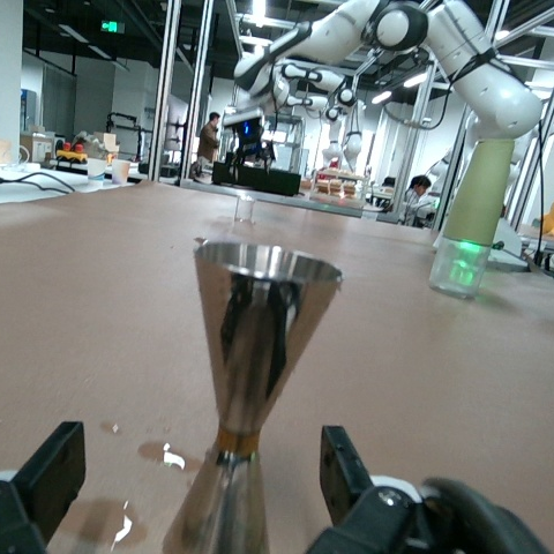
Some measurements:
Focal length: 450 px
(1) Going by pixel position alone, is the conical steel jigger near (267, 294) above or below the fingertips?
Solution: Above
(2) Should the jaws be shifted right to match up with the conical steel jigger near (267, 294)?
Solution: Yep
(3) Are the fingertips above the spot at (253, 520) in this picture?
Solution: Yep
